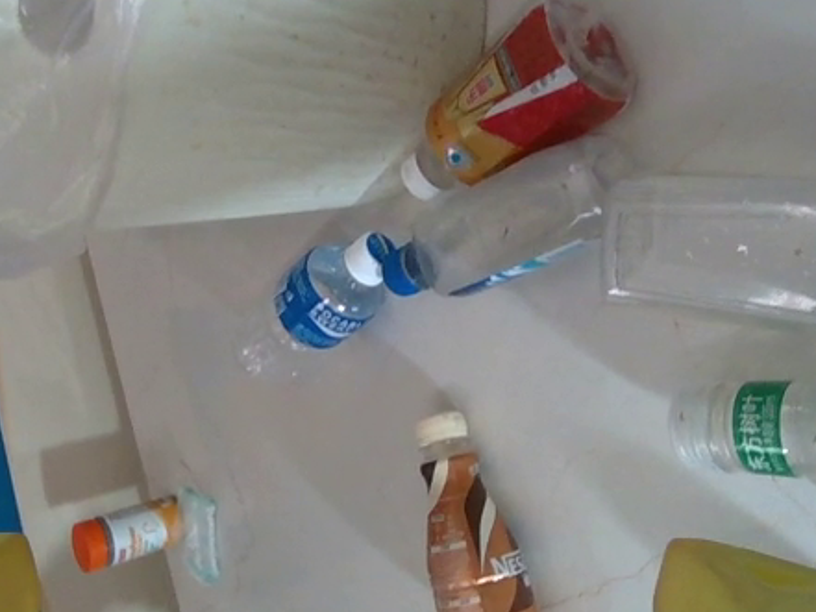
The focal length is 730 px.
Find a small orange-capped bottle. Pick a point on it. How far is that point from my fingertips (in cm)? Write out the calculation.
Where the fingertips would meet: at (347, 572), depth ≈ 9.4 cm
Small orange-capped bottle: at (128, 531), depth ≈ 74.3 cm
Forward = object depth - fingertip depth = 74.3 - 9.4 = 64.9 cm
Right of the fingertips ≈ -21.5 cm
Down from the fingertips ≈ 19.1 cm
Total distance = √(forward² + right² + down²) = √(64.9² + (-21.5)² + 19.1²) = 71.0 cm
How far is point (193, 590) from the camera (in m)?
0.794
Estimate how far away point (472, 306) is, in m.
0.457
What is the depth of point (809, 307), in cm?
26.3
